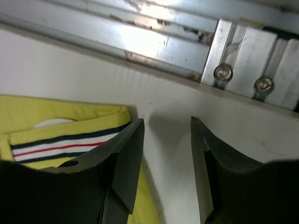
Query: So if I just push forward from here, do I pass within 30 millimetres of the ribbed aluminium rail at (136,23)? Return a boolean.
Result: False
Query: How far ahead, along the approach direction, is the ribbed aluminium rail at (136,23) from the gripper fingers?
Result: 61 millimetres
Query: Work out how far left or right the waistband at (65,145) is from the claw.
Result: Left: 83 millimetres
